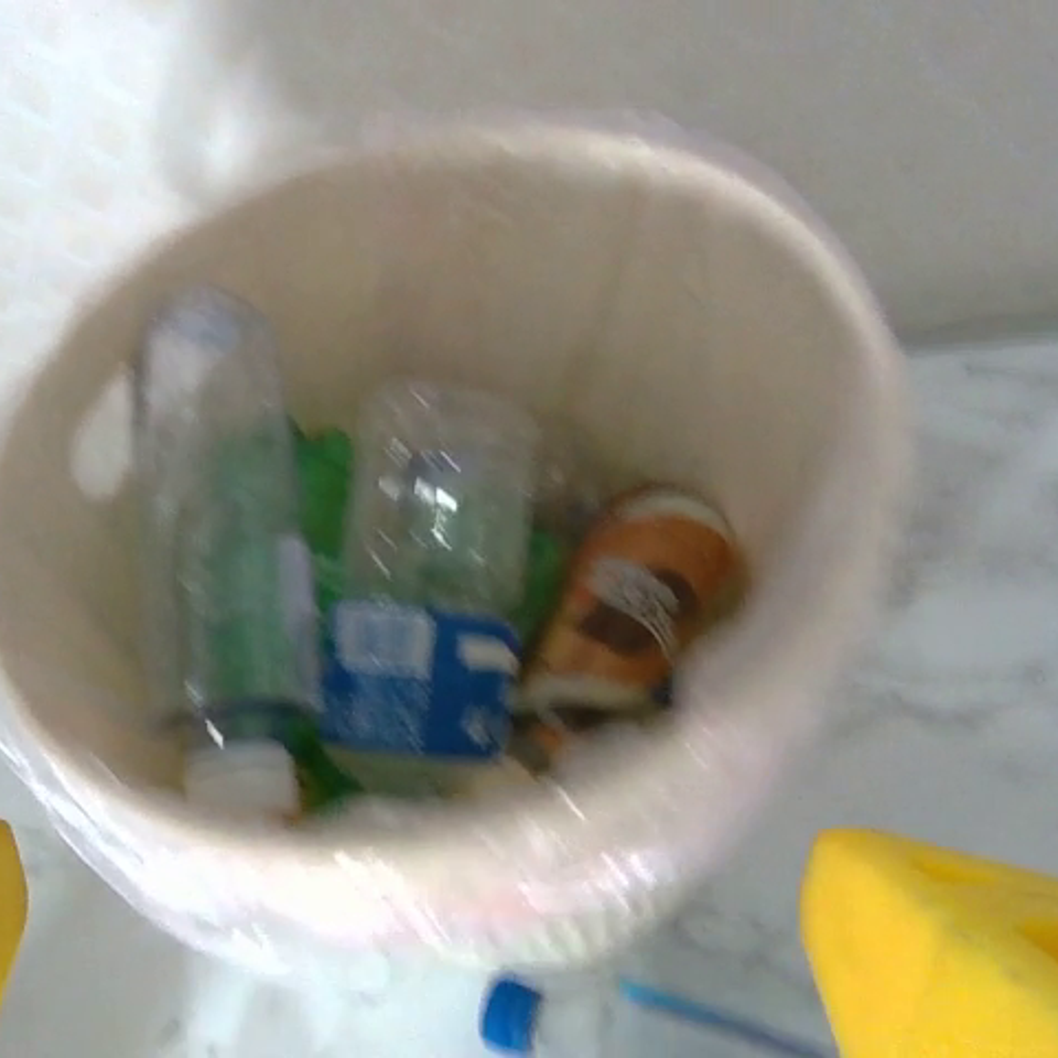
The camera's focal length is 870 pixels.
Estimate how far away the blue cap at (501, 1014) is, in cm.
38.0
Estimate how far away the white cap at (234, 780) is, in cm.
24.9
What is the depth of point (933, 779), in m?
0.430
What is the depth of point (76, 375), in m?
0.303
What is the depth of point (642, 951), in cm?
41.7
